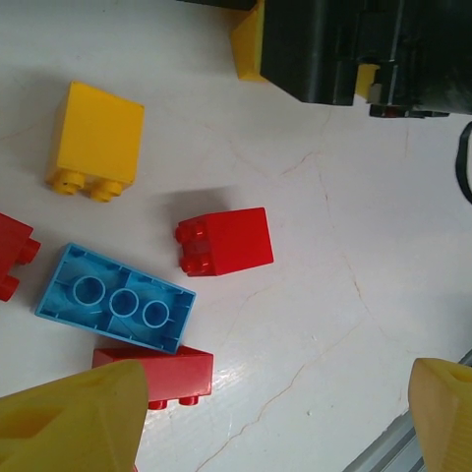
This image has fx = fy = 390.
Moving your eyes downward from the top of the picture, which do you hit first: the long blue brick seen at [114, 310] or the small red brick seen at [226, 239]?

The small red brick

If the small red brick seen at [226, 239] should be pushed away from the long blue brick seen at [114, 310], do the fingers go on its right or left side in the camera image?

Left

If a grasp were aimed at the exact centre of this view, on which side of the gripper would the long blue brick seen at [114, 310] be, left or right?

Left

